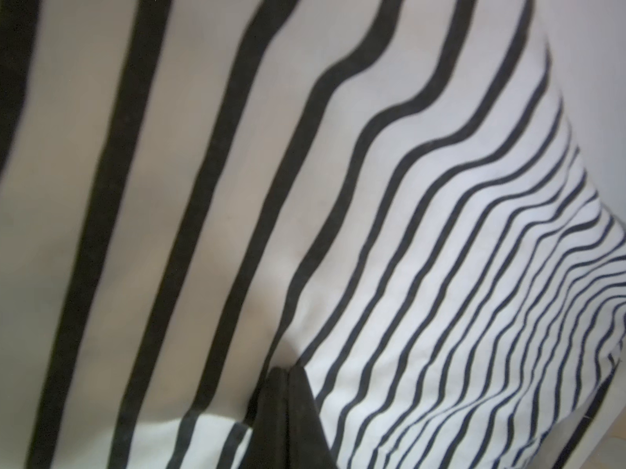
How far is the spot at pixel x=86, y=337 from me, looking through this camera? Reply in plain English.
It's about 61 millimeters away.
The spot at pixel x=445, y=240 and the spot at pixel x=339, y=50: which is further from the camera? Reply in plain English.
the spot at pixel x=445, y=240
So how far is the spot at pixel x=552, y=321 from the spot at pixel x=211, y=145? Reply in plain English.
It's about 222 millimeters.
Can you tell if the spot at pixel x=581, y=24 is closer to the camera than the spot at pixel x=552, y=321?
yes
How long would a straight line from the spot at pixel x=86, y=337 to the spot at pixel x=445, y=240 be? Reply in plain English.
Approximately 123 millimeters.
